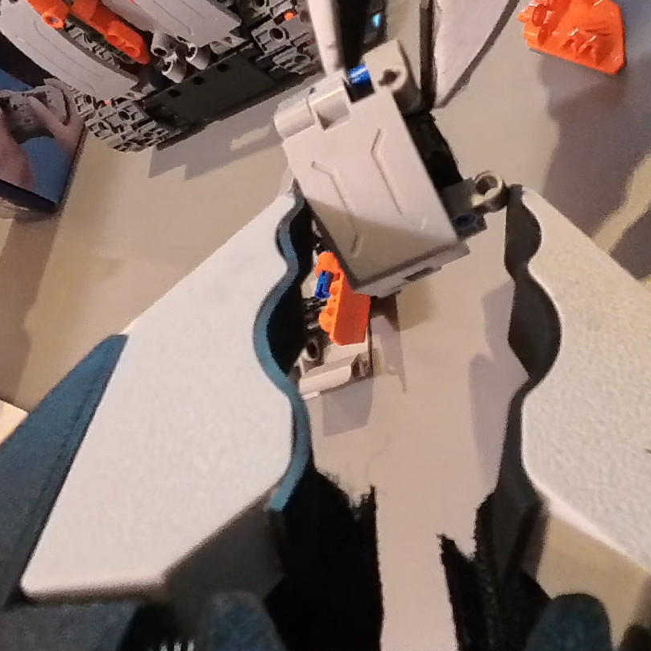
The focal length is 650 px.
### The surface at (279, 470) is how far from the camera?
Around 76mm.

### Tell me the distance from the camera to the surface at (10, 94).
The camera is 386mm from the surface at (10, 94).

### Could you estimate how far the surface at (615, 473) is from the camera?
It's roughly 70mm from the lens.

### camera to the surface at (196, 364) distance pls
Its depth is about 91mm.

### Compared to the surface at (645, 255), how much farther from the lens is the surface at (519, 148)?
About 36mm further away.

